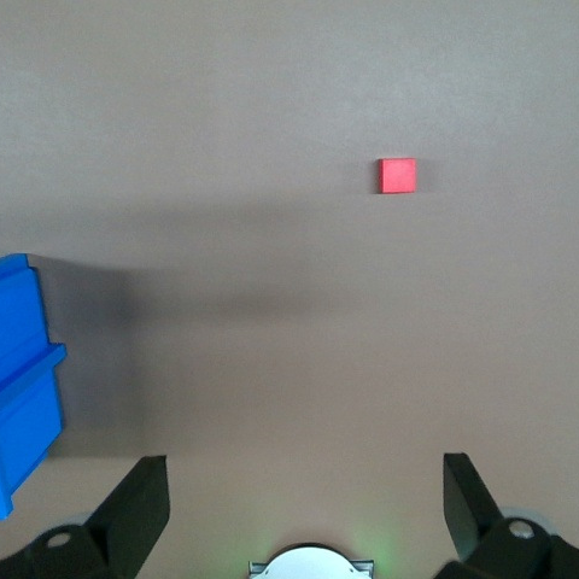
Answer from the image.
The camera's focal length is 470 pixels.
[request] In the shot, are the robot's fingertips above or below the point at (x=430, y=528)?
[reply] above
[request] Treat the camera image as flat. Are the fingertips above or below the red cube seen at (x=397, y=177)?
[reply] below
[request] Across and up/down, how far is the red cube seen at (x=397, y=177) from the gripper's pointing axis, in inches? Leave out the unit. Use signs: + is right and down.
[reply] [3.1, -5.6]
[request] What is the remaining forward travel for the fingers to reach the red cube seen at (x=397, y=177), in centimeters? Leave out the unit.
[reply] 35.6
